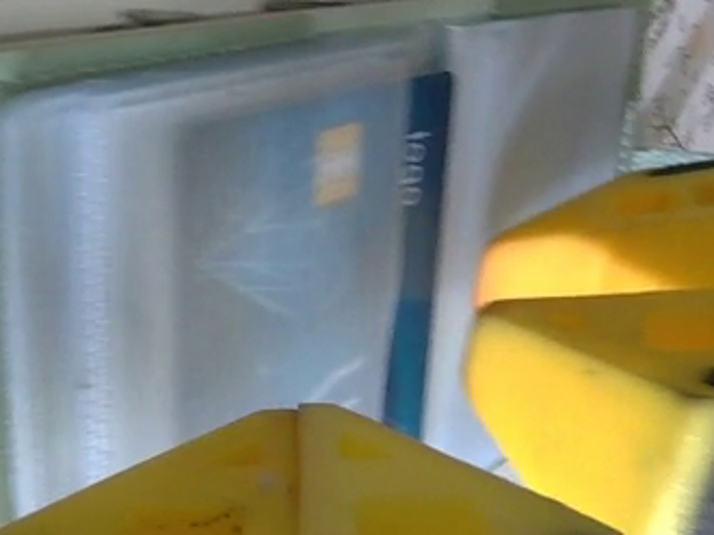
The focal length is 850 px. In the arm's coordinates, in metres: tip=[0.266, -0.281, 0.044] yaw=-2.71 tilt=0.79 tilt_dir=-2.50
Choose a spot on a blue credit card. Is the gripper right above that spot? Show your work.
Blue credit card: pixel (429, 109)
Spot straight below the gripper: (174, 370)
Offset right in the picture ≈ 0.053 m
Offset up in the picture ≈ 0.024 m
Picture right, in the arm's axes = (cos(yaw), sin(yaw)) = (cos(-2.71), sin(-2.71)) = (-0.908, -0.418)
Picture up, in the arm's axes = (-sin(yaw), cos(yaw)) = (0.418, -0.908)
Move = offset right * picture right + offset up * picture up = 0.053 * (-0.908, -0.418) + 0.024 * (0.418, -0.908) = (-0.038, -0.044) m
Target = tip + move = (0.266, -0.281) + (-0.038, -0.044) = (0.228, -0.325) m
Length of the move = sqrt((-0.038)^2 + (-0.044)^2) = 0.058 m
Lined up (within 0.02 m)? 0.058 >= 0.02, so no
